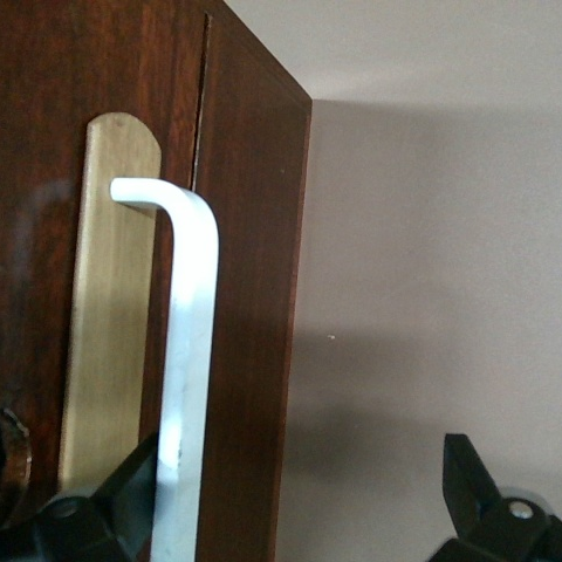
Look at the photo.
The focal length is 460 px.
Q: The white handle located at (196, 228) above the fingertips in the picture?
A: yes
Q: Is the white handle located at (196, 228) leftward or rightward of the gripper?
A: left
